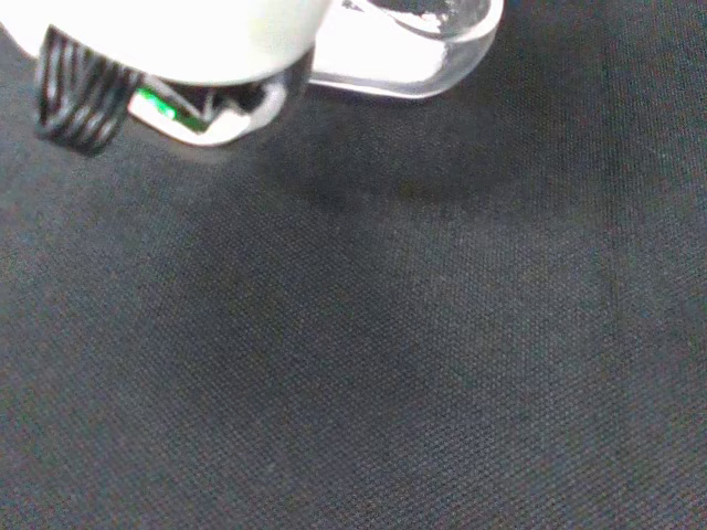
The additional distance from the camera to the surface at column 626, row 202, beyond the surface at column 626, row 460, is 0.024 meters.
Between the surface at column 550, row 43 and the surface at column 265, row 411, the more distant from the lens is the surface at column 550, row 43.
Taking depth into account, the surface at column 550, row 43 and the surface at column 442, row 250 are 0.059 meters apart.
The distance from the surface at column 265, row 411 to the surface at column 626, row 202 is 0.075 meters.
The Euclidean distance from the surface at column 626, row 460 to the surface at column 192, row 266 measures 0.076 meters.
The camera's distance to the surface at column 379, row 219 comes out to 0.123 meters.
